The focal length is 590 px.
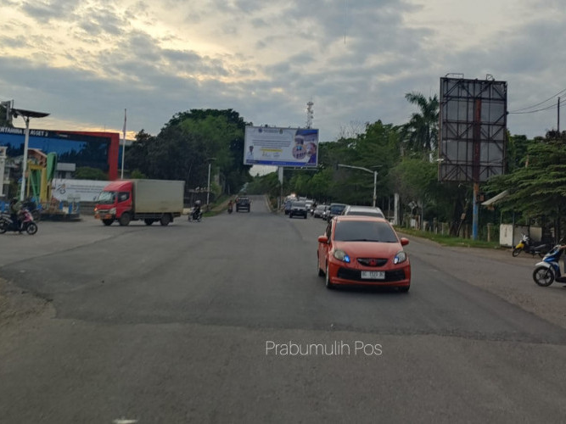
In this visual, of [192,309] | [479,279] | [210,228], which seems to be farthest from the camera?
[210,228]

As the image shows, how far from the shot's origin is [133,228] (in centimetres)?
3041

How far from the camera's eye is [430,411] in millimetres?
4908

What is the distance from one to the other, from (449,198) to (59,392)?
125 feet

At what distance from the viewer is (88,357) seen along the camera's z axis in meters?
6.33

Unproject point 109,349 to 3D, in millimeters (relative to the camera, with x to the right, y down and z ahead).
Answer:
(-1955, 1557, 6639)

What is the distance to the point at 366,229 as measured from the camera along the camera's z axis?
12.2 meters

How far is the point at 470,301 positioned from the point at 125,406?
24.0 feet

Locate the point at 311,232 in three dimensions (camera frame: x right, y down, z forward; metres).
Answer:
(1.57, 1.13, 31.95)

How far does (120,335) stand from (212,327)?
3.93ft

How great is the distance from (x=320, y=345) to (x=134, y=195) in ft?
92.1

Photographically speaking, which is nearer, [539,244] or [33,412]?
[33,412]

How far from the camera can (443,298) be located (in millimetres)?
10813

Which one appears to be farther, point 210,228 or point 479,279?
point 210,228

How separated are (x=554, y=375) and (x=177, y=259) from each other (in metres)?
11.2

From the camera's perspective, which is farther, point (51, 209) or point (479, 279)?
point (51, 209)

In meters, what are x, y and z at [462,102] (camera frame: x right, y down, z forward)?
(9.95, -6.11, 32.58)

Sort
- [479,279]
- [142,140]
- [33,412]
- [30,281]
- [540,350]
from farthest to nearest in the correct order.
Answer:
1. [142,140]
2. [479,279]
3. [30,281]
4. [540,350]
5. [33,412]

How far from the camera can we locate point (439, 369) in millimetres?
6152

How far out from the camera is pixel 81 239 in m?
21.9

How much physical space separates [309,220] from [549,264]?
43.9m

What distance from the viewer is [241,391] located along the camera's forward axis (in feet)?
17.5

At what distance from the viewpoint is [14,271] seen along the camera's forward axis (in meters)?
12.5
